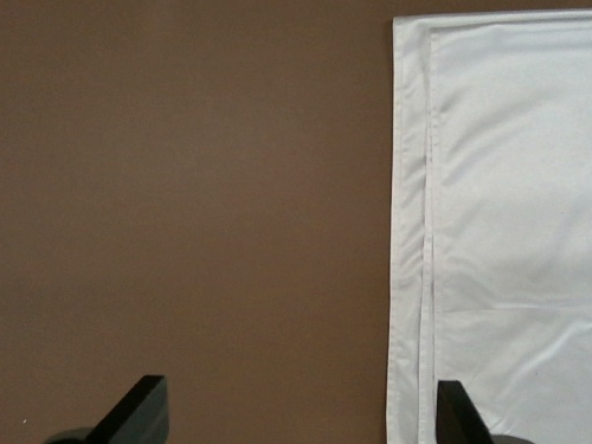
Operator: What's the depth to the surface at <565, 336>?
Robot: 56.5 centimetres.
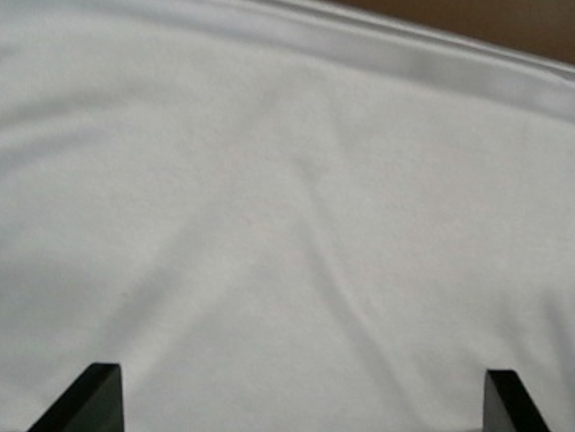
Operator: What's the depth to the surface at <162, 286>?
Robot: 45.8 centimetres.
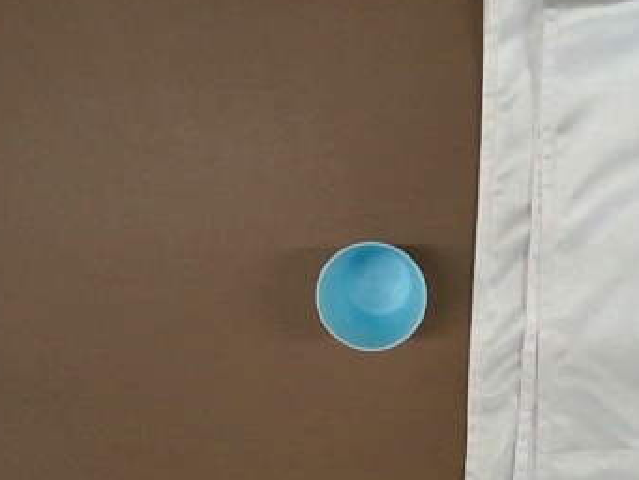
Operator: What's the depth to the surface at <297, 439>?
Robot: 60.0 centimetres.
